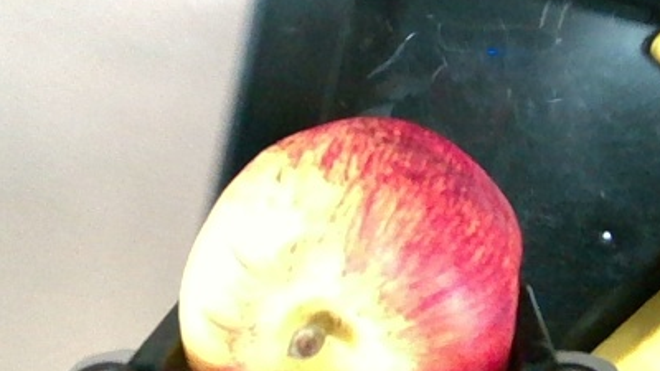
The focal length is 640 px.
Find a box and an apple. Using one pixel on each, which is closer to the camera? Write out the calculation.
Box: pixel (410, 42), depth: about 31.1 cm
Apple: pixel (352, 291), depth: about 12.0 cm
Comparison: 12.0 < 31.1
Closer: apple
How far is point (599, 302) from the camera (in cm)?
30.7
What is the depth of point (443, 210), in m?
0.127
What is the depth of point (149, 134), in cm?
34.5
